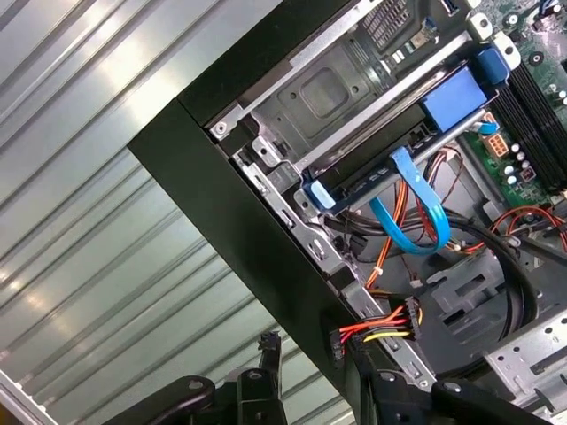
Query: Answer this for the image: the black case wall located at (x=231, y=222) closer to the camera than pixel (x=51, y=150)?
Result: Yes
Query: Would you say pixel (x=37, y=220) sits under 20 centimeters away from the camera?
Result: No
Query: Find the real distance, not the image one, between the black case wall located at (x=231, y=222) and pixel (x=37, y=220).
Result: 29.8 centimeters
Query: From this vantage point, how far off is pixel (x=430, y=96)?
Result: 17.6 centimeters
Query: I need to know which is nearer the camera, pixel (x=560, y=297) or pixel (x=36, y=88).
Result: Pixel (x=560, y=297)
